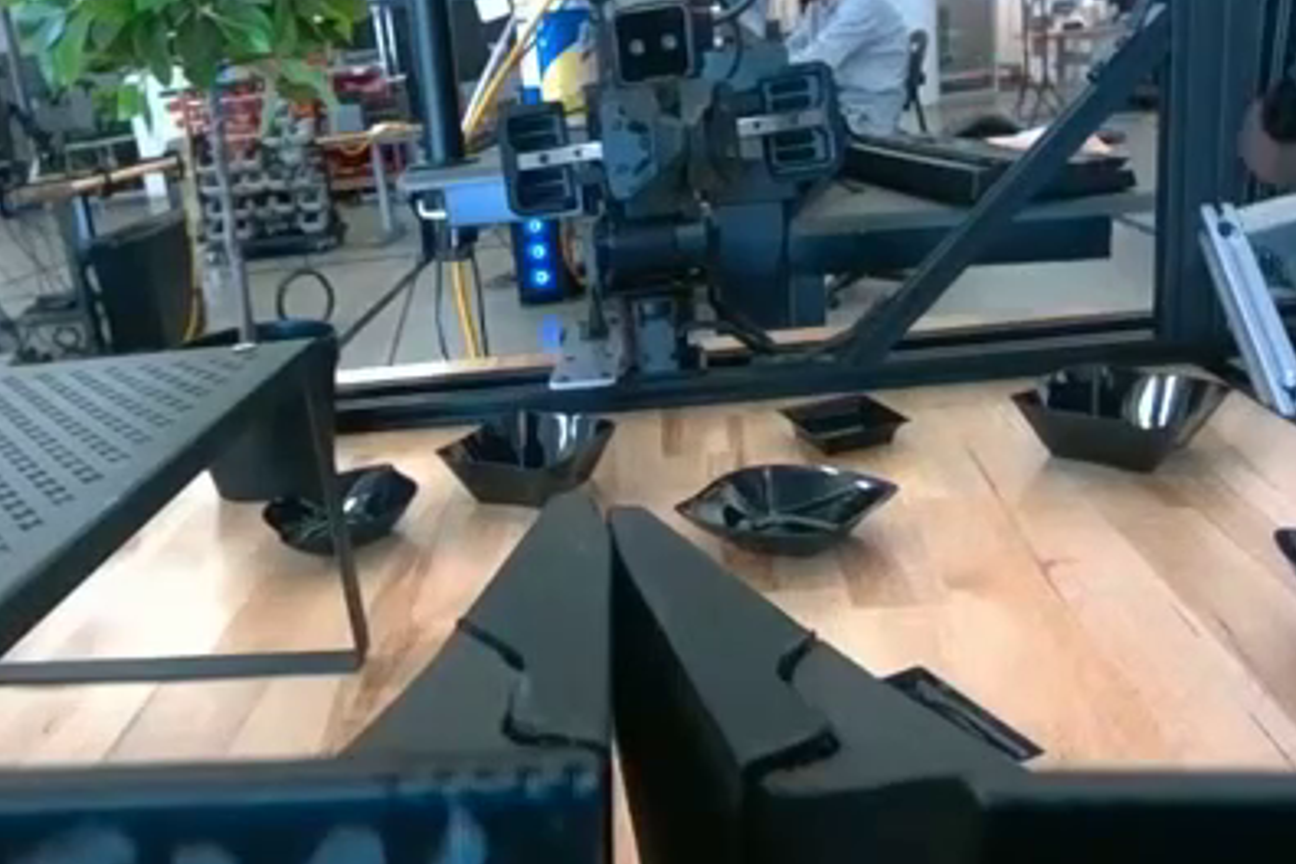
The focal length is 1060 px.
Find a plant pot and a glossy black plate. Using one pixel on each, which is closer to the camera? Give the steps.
Plant pot: pixel (266, 469), depth ≈ 73.0 cm
Glossy black plate: pixel (777, 505), depth ≈ 64.7 cm
Compare the depths: 64.7 < 73.0
Closer to the camera: glossy black plate
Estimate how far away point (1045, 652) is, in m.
0.50
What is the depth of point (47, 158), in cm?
411.4
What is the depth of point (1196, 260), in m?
0.77
